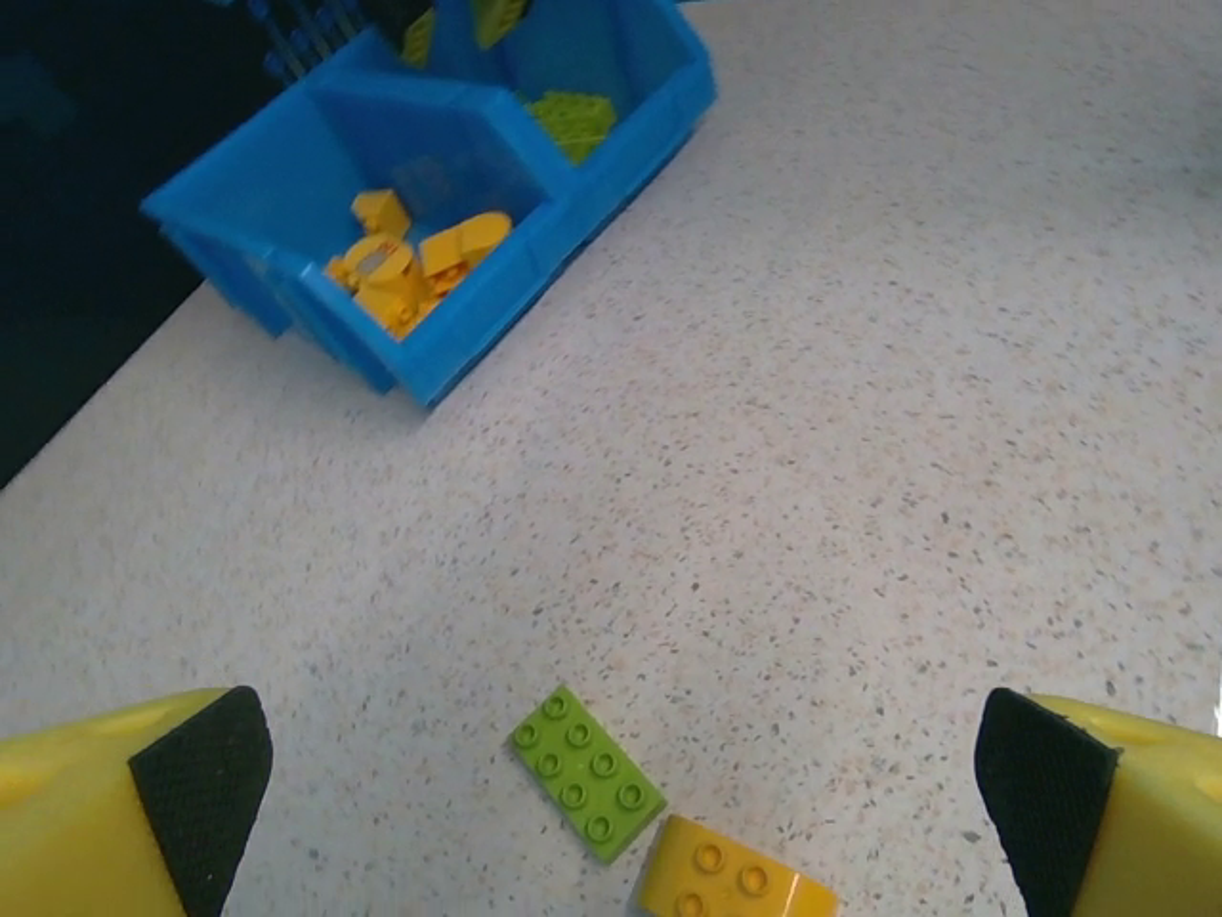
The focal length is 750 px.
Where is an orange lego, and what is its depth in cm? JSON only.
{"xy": [701, 874], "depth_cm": 24.6}
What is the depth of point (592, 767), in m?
0.284
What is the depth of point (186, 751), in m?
0.078
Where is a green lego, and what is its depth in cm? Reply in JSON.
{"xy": [579, 765], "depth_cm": 29.0}
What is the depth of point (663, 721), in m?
0.300
